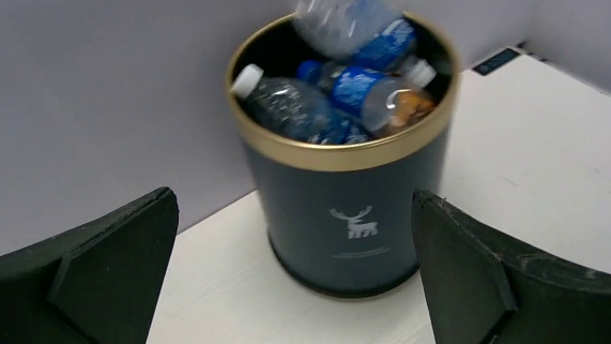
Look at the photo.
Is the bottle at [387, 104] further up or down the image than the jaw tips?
up
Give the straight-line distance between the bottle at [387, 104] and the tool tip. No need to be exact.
11in
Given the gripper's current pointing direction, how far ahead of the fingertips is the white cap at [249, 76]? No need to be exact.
9in
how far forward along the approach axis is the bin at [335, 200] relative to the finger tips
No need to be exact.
5in
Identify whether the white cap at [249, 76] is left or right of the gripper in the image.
left
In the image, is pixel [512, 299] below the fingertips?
yes
